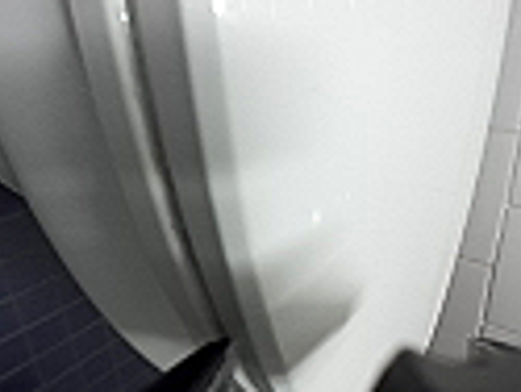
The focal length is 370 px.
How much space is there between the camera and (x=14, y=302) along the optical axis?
20.12 inches

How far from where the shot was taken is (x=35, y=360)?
0.543 meters

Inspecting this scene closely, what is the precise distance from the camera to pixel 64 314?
0.567 meters

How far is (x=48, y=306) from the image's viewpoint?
0.547 metres

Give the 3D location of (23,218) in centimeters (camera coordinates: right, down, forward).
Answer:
(-31.3, 3.1, 50.6)

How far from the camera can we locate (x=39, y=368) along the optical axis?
54.8 centimetres

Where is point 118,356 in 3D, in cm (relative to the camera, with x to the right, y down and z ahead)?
(-24.4, 27.8, 65.0)

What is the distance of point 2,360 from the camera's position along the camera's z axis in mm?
508

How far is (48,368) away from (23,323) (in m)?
0.089

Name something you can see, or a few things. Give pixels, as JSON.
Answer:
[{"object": "lid", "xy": [351, 156]}]

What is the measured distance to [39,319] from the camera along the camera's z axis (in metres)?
0.539

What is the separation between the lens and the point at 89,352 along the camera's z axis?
607mm
